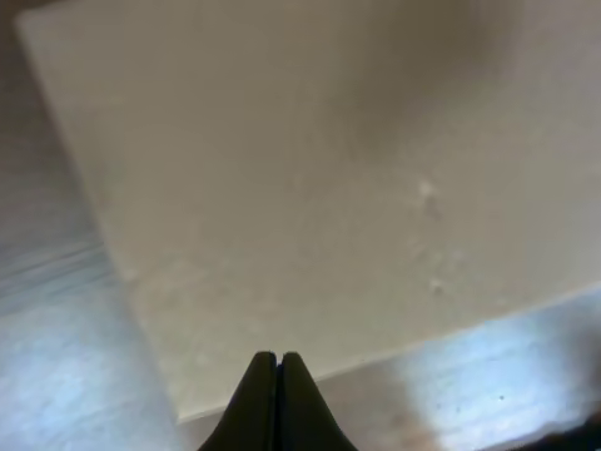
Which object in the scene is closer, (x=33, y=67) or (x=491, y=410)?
(x=33, y=67)

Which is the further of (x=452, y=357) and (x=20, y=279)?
(x=452, y=357)

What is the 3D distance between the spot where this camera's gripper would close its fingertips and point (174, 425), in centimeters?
27.0

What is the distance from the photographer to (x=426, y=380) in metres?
0.344

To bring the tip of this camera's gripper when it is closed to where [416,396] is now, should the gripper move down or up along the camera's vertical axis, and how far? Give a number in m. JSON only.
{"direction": "down", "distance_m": 0.113}

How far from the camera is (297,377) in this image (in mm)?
77

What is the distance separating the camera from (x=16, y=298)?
0.815 feet

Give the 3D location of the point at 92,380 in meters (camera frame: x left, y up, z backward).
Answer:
(0.150, -0.111, -0.284)

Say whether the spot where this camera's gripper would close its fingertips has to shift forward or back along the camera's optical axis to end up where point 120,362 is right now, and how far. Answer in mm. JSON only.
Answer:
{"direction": "forward", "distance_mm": 187}

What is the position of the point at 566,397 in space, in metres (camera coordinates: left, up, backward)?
(-0.250, -0.162, -0.388)

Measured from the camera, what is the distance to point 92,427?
30.2cm

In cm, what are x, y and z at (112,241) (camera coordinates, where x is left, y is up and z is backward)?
(11.3, -0.9, -24.0)

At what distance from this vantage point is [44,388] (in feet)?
0.917

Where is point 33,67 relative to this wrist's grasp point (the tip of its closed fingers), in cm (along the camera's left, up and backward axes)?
(13.2, 11.5, -10.6)

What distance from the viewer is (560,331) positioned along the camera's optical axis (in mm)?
349

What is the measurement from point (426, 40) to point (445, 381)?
0.270m

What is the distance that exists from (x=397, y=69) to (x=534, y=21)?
8.5 centimetres

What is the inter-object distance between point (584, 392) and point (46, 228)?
0.473 m

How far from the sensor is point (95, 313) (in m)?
0.263

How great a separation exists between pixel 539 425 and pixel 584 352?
0.089 metres

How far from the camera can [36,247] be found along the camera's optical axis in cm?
23.8

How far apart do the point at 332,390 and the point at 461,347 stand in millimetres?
111

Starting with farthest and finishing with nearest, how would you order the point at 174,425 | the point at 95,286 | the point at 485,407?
1. the point at 485,407
2. the point at 174,425
3. the point at 95,286

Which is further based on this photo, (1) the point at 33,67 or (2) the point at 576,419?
(2) the point at 576,419

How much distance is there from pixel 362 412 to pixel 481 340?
0.116 metres

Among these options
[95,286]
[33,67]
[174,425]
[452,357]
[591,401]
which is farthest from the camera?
[591,401]

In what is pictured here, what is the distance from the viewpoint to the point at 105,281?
25.5cm
